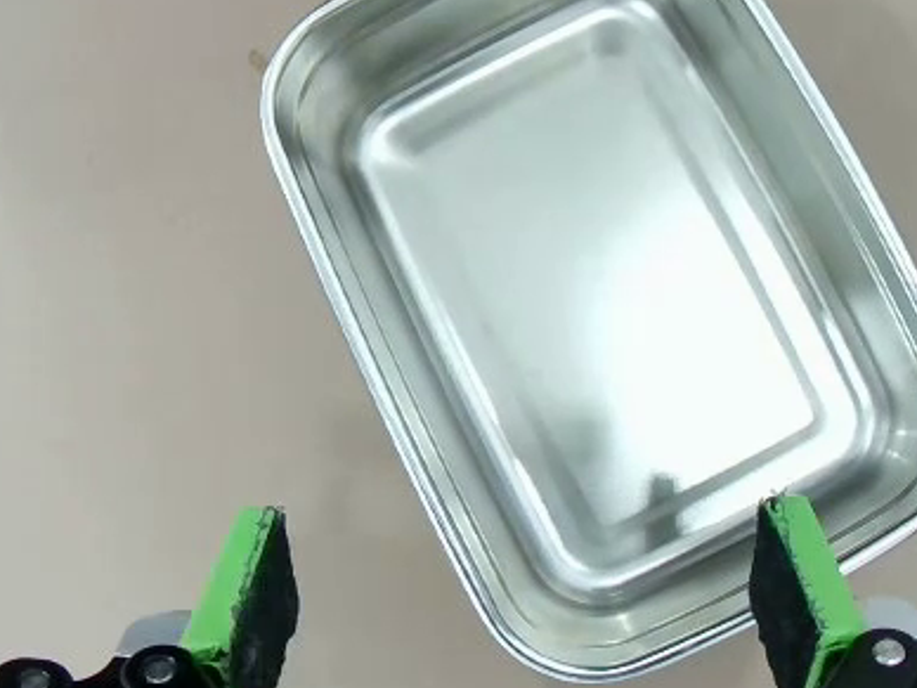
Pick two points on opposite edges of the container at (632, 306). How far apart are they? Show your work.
Actual size ≈ 12.6 cm
Edge pixels: (371, 394), (851, 154)
Size in pixels = √((851 − 371)² + (394 − 154)²) = 537 px
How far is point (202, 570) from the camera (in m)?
0.26
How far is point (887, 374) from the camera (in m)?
0.22
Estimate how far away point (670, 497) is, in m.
0.24
